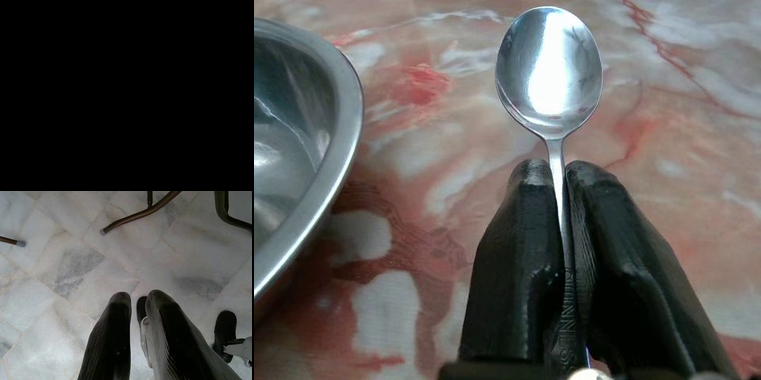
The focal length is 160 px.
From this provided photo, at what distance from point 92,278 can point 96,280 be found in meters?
0.018

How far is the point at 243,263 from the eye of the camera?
2.060ft

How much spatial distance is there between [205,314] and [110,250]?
0.451 metres

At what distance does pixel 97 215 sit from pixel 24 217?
1.078ft

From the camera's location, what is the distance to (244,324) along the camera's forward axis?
1.963ft

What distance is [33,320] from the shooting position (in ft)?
2.228

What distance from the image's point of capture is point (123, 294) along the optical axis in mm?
93

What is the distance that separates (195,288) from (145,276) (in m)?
0.201

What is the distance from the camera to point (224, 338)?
1.940 ft

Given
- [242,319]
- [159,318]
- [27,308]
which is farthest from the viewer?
[27,308]

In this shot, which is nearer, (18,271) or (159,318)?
(159,318)

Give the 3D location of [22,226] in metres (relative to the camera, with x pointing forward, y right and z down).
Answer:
(0.705, -0.462, -0.264)

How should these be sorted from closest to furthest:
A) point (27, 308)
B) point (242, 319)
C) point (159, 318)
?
point (159, 318) → point (242, 319) → point (27, 308)

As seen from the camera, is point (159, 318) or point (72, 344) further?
point (72, 344)

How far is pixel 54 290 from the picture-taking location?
67.7 centimetres

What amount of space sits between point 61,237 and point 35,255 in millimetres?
139

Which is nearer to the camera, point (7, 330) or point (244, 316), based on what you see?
point (244, 316)

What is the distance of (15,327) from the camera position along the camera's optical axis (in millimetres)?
685

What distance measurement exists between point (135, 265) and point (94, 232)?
0.736 ft

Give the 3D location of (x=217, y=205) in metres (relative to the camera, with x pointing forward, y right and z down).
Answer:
(0.433, 0.241, -0.217)

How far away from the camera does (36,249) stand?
0.694 m

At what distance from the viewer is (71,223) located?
27.00 inches

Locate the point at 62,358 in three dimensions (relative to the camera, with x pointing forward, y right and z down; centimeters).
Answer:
(65.9, -26.5, 29.6)
